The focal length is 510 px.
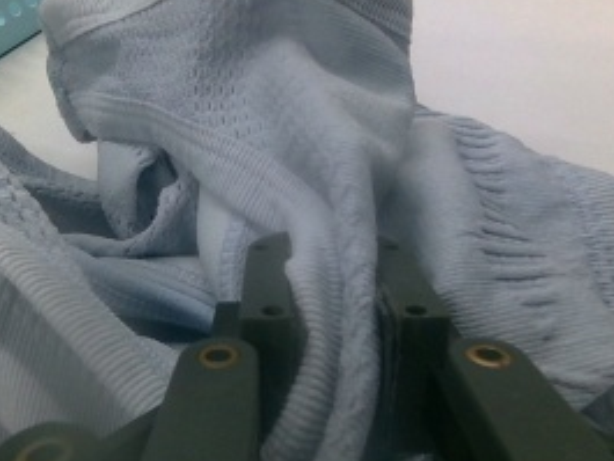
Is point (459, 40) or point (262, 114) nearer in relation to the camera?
point (262, 114)

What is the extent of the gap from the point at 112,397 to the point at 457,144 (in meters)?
0.111

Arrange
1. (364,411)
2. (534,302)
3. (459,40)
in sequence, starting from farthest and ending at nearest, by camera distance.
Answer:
(459,40) > (534,302) > (364,411)

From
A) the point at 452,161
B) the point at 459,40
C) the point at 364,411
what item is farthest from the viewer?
the point at 459,40

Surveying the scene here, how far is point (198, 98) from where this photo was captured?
0.407ft

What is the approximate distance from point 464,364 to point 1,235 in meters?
0.081

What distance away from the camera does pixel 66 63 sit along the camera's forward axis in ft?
0.490

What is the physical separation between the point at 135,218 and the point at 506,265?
0.369ft

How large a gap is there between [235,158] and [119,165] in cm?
6.2

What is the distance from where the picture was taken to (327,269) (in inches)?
3.59

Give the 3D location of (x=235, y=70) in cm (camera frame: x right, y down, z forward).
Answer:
(-1.7, -3.8, 12.2)

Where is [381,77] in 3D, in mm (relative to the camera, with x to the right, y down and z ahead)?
(19, -39, 131)

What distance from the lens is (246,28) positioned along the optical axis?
0.119m

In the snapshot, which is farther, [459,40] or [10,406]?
[459,40]

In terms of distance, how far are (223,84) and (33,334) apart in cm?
7.0

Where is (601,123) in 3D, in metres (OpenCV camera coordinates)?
(0.118, -0.043, 0.210)

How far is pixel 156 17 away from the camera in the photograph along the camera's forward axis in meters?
0.126

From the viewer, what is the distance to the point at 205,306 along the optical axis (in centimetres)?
12.0

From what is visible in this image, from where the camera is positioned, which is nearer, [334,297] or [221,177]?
[334,297]

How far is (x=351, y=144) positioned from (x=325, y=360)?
44 mm

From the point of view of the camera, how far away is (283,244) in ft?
0.329

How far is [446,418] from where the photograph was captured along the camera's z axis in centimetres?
6.9

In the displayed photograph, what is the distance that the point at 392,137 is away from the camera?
4.75 inches
